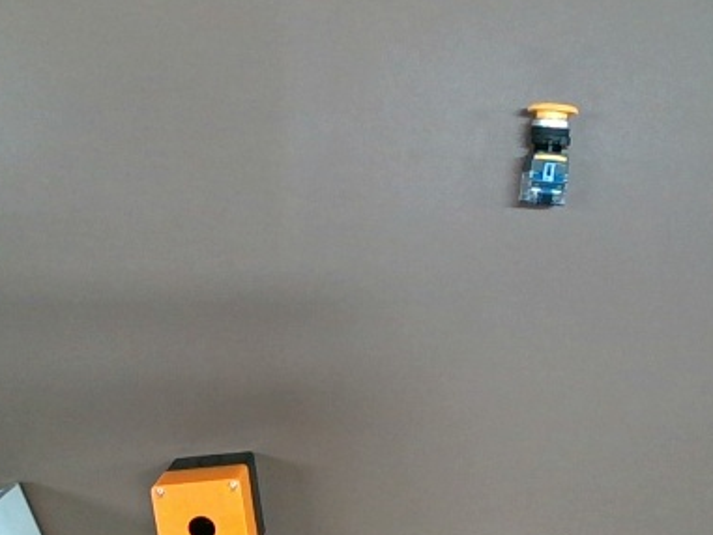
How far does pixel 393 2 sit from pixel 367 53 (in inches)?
1.72

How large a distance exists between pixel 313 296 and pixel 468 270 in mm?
130

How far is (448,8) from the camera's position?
575 millimetres

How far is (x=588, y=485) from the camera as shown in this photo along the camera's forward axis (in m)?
0.611

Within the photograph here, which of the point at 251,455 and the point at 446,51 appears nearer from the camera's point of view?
the point at 446,51

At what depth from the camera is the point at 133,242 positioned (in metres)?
0.606

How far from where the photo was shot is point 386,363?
60.7 cm

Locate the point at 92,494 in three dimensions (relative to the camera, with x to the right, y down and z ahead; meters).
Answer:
(-0.232, 0.200, 0.631)

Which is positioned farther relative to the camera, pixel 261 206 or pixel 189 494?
pixel 261 206

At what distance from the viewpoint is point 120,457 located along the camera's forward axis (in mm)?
626

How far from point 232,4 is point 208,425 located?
0.348 meters

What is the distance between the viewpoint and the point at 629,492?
610 mm

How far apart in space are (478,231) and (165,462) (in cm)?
33.3

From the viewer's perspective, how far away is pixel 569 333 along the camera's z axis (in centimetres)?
59.7

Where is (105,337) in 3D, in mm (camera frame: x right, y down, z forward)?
(-213, 60, 615)

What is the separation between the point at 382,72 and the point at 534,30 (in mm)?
123

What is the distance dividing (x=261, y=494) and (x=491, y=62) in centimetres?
41.0

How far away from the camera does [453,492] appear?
2.025 ft

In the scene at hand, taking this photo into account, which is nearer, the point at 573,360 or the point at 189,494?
the point at 189,494

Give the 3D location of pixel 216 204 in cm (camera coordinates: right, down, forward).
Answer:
(-11.5, -5.1, 59.9)

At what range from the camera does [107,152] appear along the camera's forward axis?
0.599m
